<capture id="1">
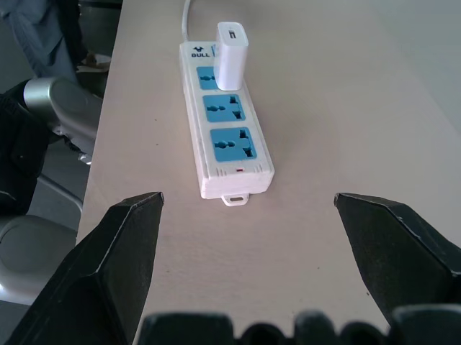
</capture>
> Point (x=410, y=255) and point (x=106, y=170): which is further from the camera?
I'd go with point (x=106, y=170).
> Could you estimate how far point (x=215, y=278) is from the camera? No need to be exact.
0.20 meters, roughly.
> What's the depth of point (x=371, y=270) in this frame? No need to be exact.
Roughly 0.08 meters from the viewpoint.
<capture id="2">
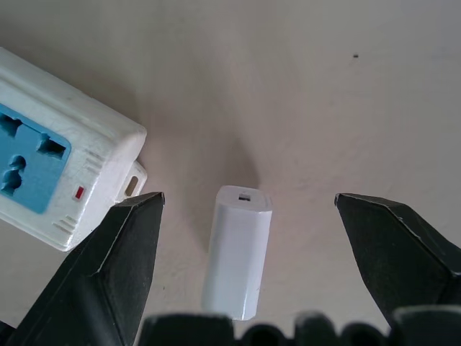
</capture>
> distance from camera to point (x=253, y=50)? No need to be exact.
I'd say 0.13 meters.
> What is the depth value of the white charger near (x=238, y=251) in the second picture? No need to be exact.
Depth: 0.11 meters.
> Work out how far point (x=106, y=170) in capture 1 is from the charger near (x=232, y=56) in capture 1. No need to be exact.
I get 0.14 meters.
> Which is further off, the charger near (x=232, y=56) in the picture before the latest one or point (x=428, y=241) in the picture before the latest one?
My answer is the charger near (x=232, y=56) in the picture before the latest one.
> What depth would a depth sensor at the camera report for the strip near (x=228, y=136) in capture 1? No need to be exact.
0.23 meters, roughly.
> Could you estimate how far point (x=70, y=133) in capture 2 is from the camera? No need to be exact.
About 0.11 meters.
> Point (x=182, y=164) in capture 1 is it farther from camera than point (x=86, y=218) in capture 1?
yes
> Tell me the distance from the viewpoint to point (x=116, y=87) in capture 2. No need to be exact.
About 0.13 meters from the camera.
